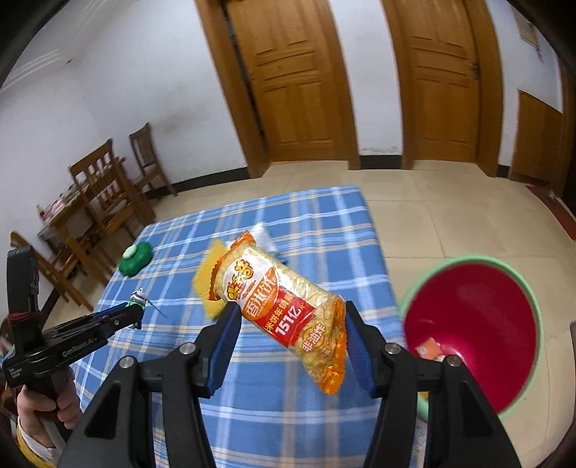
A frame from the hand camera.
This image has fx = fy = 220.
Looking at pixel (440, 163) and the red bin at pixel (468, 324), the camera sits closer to the red bin at pixel (468, 324).
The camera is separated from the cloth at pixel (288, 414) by one hundred sixty-four millimetres.
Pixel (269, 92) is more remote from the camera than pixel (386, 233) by five hundred twenty-five millimetres.
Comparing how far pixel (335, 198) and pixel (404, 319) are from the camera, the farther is pixel (335, 198).
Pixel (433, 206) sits one thousand one hundred sixty-four millimetres from the camera.
